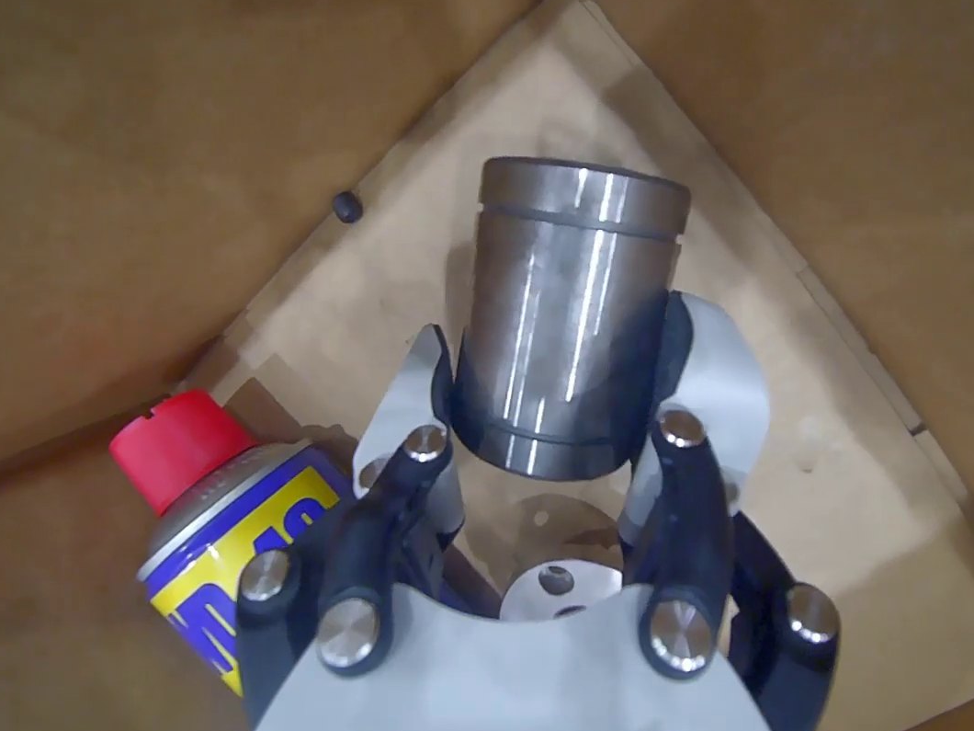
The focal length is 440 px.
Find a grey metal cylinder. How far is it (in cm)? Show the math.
Pixel: (575, 247)
Opposite edges: (547, 479), (589, 166)
Apparent size = √((589 - 547)² + (479 - 166)²) = 316 px
Physical size ≈ 6.7 cm
Depth = focal length · physical size / apparent size = 440 · 6.7 / 316 = 9.3 cm
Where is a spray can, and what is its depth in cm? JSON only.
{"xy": [229, 497], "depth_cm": 11.9}
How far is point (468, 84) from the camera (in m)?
0.13
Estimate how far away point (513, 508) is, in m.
0.16
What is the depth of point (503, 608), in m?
0.14
